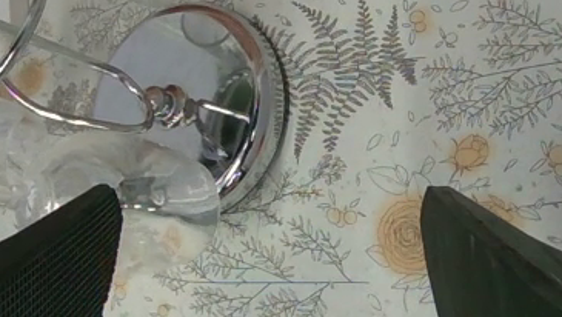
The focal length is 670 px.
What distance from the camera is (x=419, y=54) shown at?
14.92 inches

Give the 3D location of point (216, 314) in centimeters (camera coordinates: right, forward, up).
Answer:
(-4.2, 43.3, -9.9)

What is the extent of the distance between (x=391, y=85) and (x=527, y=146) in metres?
0.08

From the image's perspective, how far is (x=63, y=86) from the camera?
51.3 centimetres

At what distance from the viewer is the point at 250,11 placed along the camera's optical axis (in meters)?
0.44

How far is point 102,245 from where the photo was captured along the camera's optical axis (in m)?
0.14

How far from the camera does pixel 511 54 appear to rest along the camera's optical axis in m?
0.35

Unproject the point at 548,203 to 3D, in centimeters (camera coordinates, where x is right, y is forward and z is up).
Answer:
(13.6, 34.2, -2.3)

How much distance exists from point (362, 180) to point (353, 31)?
9.0 cm

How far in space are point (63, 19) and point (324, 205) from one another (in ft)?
0.88

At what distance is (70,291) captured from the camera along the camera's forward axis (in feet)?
0.38

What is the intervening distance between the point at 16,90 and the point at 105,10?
0.10 metres

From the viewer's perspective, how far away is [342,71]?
1.318 feet

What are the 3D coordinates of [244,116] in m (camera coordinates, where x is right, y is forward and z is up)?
(-0.023, 0.410, 0.027)

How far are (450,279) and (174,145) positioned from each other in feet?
1.05

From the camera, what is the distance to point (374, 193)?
15.23 inches

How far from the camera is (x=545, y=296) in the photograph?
86 millimetres

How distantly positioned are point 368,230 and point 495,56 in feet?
0.39
